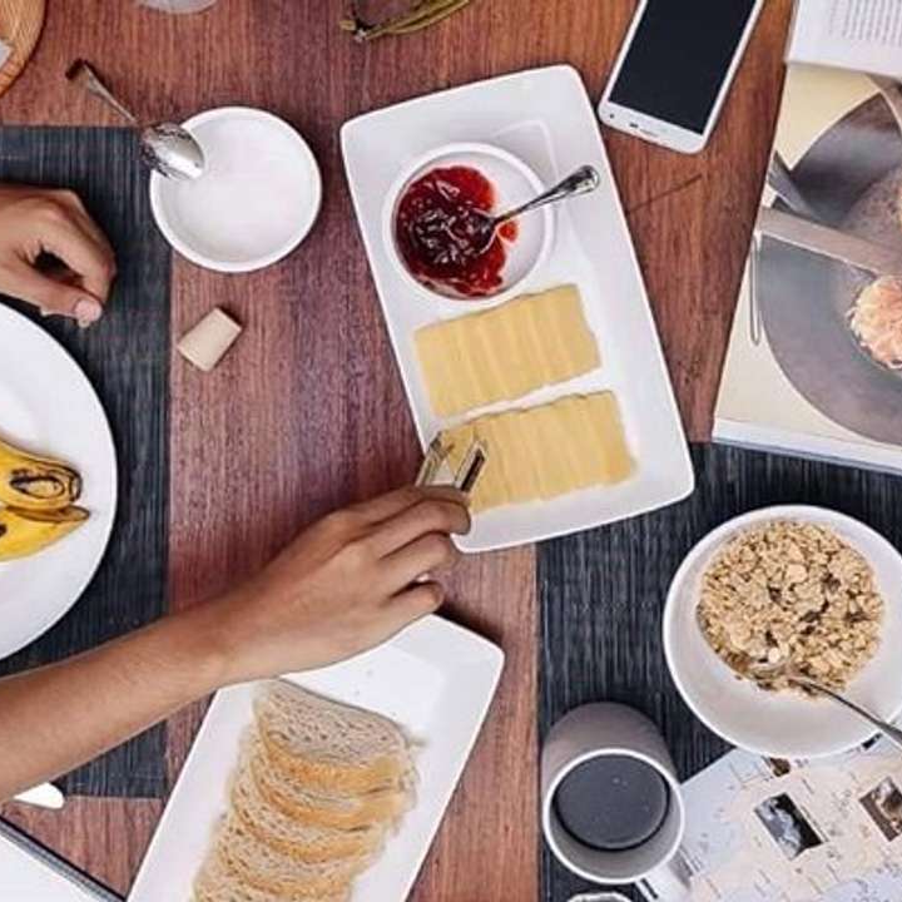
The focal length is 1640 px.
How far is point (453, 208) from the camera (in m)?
0.974
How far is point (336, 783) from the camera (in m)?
1.000
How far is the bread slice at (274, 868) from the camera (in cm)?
101.2
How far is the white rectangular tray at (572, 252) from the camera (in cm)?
99.5
